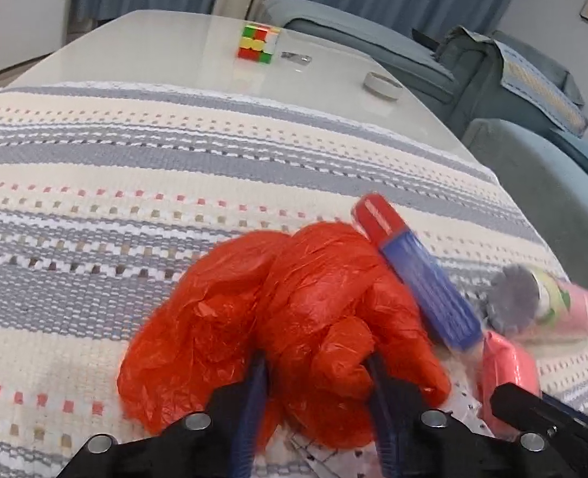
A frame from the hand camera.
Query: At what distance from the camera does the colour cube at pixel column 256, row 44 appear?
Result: About 45.4 cm from the camera.
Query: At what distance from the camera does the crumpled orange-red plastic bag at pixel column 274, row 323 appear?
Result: About 11.4 cm from the camera.
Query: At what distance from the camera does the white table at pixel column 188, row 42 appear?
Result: About 48.9 cm from the camera.
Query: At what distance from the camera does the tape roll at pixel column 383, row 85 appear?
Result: About 51.4 cm from the camera.
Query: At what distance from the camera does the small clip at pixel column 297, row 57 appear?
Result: About 54.2 cm from the camera.
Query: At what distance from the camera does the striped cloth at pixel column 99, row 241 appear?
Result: About 15.5 cm from the camera.
